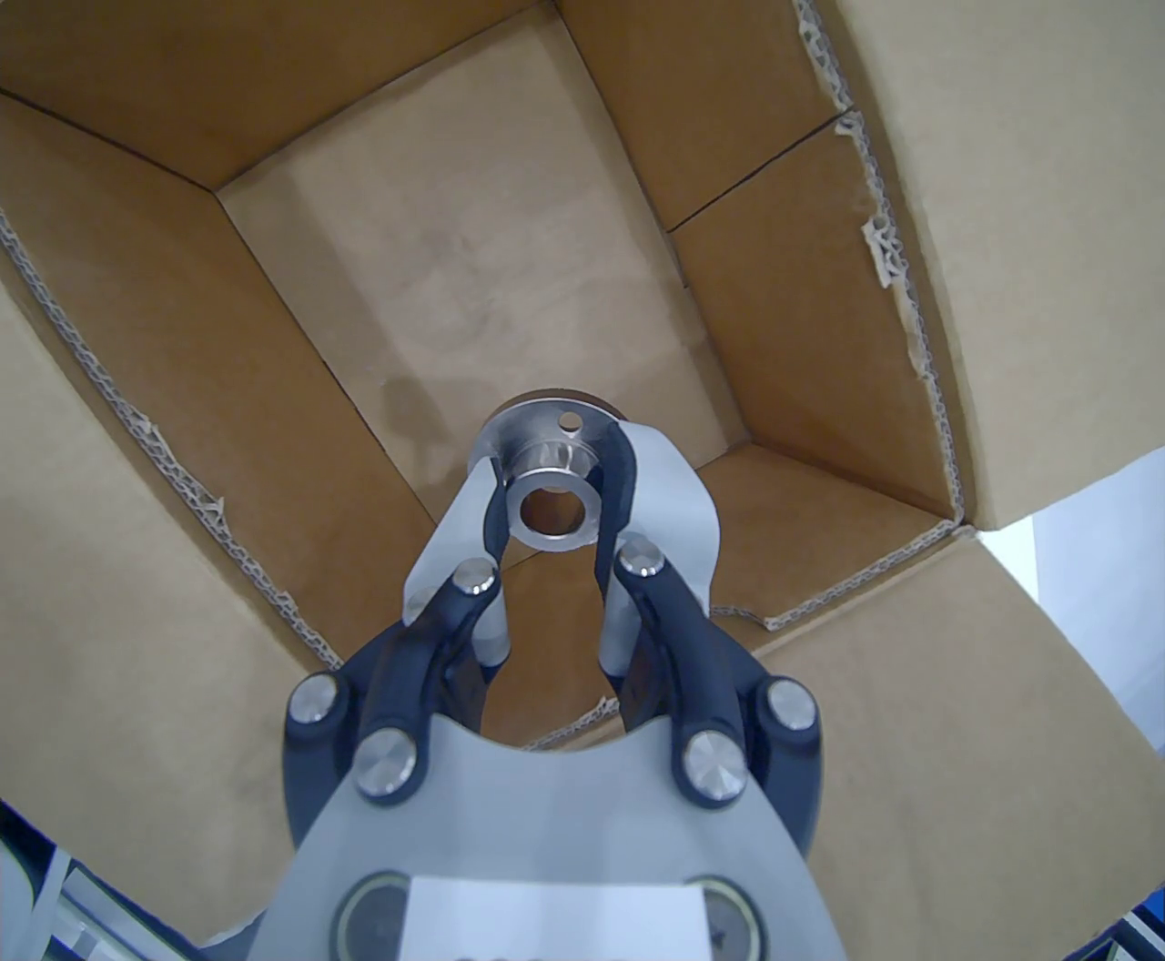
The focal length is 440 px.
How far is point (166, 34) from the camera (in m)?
0.132
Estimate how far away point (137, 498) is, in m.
0.116
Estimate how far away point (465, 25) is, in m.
0.209
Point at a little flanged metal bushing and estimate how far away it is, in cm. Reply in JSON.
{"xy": [544, 512], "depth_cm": 12.8}
